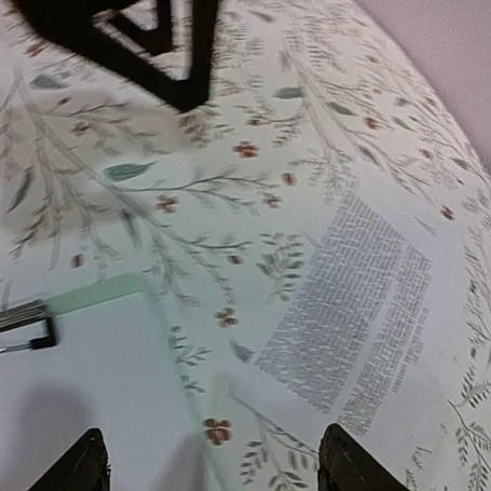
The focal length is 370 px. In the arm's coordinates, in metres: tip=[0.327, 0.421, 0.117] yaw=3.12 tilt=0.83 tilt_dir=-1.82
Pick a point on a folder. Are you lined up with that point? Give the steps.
Folder: at (78, 294)
Going straight down, the gripper lands at: (166, 422)
Gap right in the picture ≈ -0.053 m
Gap up in the picture ≈ 0.071 m
Picture right, in the arm's axes = (cos(yaw), sin(yaw)) = (cos(3.12), sin(3.12)) = (-1.000, 0.022)
Picture up, in the arm's axes = (-sin(yaw), cos(yaw)) = (-0.022, -1.000)
Move = gap right · picture right + gap up · picture up = -0.053 · (-1.000, 0.022) + 0.071 · (-0.022, -1.000) = (0.051, -0.072) m
Target = tip + move = (0.327, 0.421) + (0.051, -0.072) = (0.378, 0.349) m
Length of the move = √(0.051² + (-0.072)²) = 0.088 m
Lined up (within 0.02 m)? 0.088 ≥ 0.02, so no
